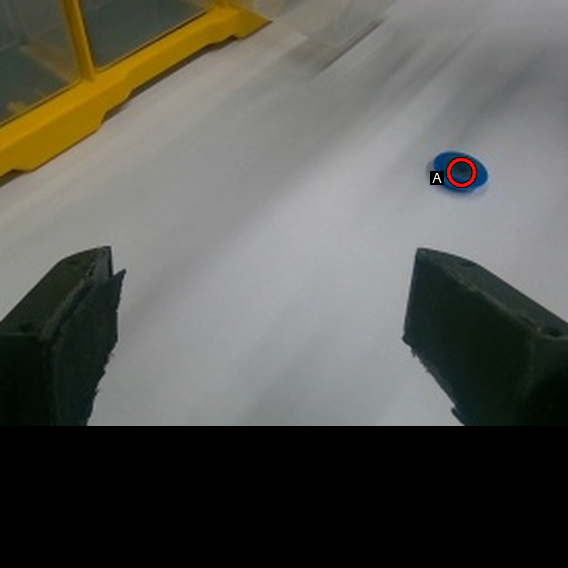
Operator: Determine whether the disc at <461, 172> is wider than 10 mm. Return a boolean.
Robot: true
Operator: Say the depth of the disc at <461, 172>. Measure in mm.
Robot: 250 mm
